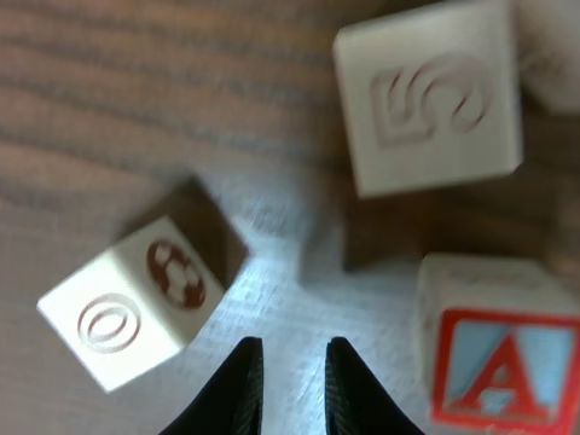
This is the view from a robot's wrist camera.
Which is nearer to the camera, would you say: the surface at <444, 389> or the surface at <77, 99>? The surface at <444, 389>
the surface at <447, 79> further than 1 inch from cam
(yes/no) Yes
the depth at the surface at <227, 61>? 4.1 inches
Tell me the distance from the viewpoint to the surface at <270, 137>. 4.2 inches
the depth at the surface at <87, 116>? 4.5 inches
Straight-line distance, the surface at <447, 79> to the surface at <220, 241>? 3.0 inches
